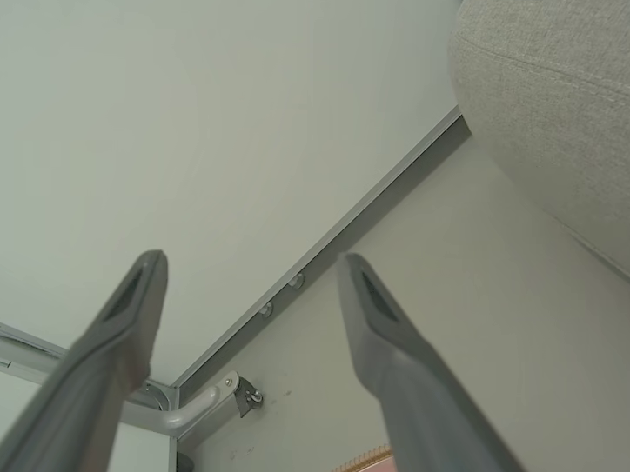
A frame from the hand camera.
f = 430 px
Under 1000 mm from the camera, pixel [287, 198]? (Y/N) Y
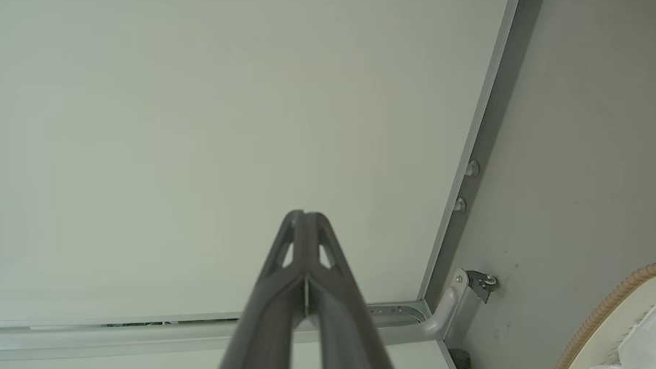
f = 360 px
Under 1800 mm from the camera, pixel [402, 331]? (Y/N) Y
